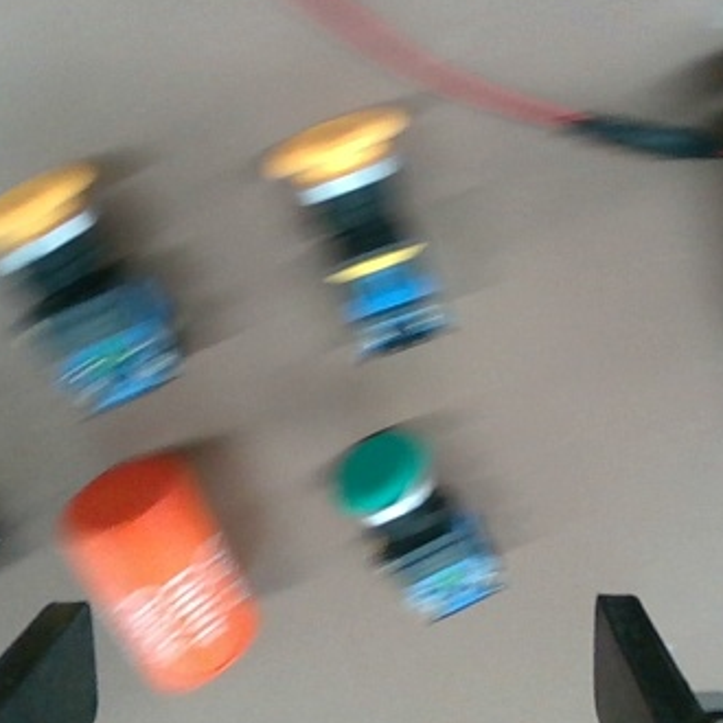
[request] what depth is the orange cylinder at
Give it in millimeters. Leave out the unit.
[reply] 307
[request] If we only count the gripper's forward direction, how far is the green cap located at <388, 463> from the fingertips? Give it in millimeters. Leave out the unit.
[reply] 166
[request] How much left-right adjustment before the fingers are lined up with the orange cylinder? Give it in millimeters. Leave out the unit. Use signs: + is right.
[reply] -84
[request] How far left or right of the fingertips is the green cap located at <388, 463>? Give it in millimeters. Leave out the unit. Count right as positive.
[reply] 4
